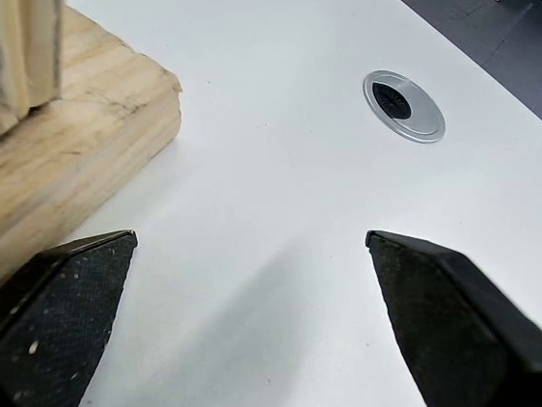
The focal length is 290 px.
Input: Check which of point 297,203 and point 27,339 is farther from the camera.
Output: Point 297,203
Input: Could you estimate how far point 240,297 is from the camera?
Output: 10.2 centimeters
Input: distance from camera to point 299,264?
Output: 11.7 centimeters
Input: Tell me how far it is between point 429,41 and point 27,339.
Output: 32.9 centimeters
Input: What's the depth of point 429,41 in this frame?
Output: 27.0 centimeters
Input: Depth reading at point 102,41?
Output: 10.3 centimeters
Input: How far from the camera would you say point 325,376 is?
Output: 9.9 centimeters
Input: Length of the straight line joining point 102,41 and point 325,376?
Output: 13.9 centimeters
